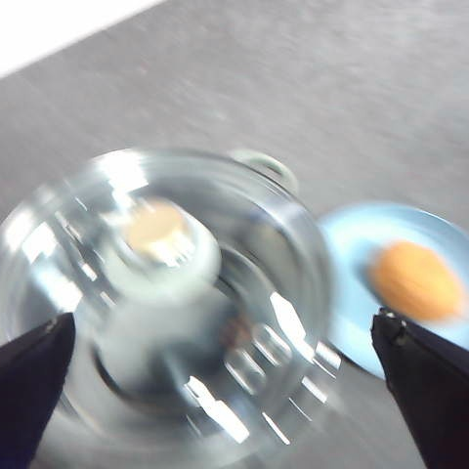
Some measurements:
Q: Suppose the plate at (359, 230) gets bumped leftward in the photo. Does that move it toward the centre?
A: Yes
Q: Which direction, right or left, would you tug the plate at (359, 230) to get it nearer the middle of the image?
A: Left
